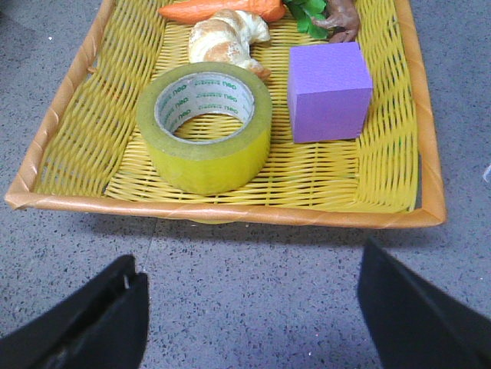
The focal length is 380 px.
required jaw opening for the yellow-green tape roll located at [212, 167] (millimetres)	102
